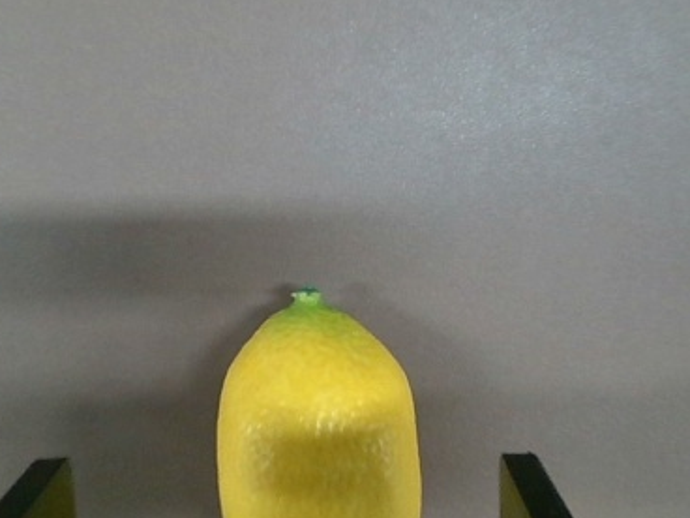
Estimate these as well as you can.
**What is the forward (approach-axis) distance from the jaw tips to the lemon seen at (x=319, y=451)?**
roughly 2.2 centimeters

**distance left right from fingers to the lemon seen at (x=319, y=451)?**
0.7 centimeters to the right

